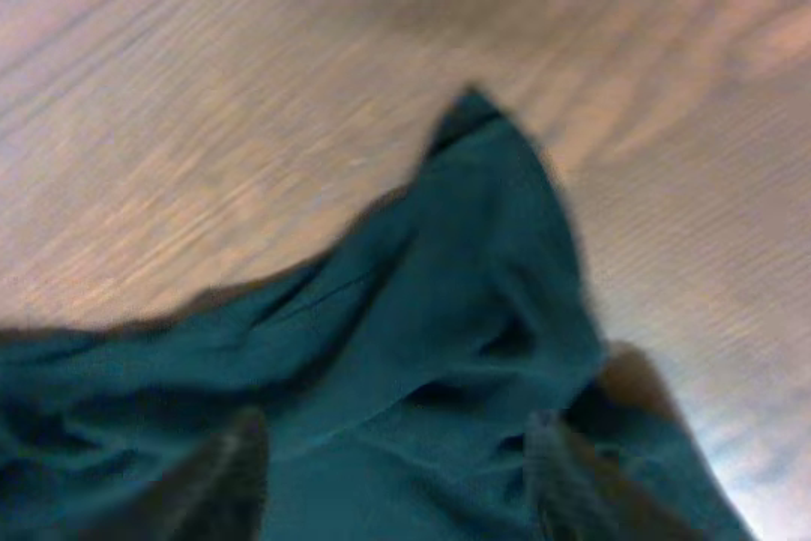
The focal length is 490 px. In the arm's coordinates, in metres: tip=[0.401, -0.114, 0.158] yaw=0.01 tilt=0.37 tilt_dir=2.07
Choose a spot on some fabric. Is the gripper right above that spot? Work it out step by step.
Fabric: pixel (397, 352)
Spot straight below the gripper: (453, 309)
Offset right in the picture: about -0.025 m
Offset up in the picture: about -0.021 m
Picture right, in the arm's axes = (cos(yaw), sin(yaw)) = (cos(0.01), sin(0.01)) = (1.000, 0.010)
Picture up, in the arm's axes = (-sin(yaw), cos(yaw)) = (-0.010, 1.000)
Move = offset right * picture right + offset up * picture up = -0.025 * (1.000, 0.010) + (-0.021) * (-0.010, 1.000) = (-0.025, -0.021) m
Goal = tip + move = (0.401, -0.114) + (-0.025, -0.021) = (0.376, -0.135) m
Distance to move = sqrt((-0.025)^2 + (-0.021)^2) = 0.033 m
Lined up (within 0.02 m)? 0.033 >= 0.02, so no
